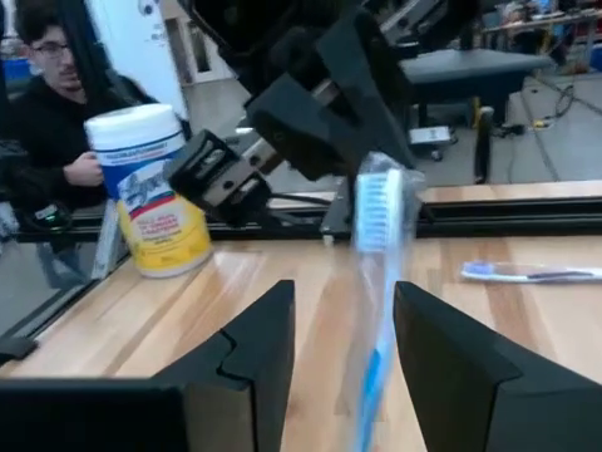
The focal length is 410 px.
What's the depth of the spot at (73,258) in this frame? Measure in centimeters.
about 140.0 centimeters
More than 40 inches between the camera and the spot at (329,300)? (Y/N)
N
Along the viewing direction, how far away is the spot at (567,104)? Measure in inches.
about 157.8 inches
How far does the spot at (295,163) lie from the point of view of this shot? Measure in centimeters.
about 21.0 centimeters
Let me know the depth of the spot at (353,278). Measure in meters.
about 0.483 meters
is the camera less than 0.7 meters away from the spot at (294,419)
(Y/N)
Y
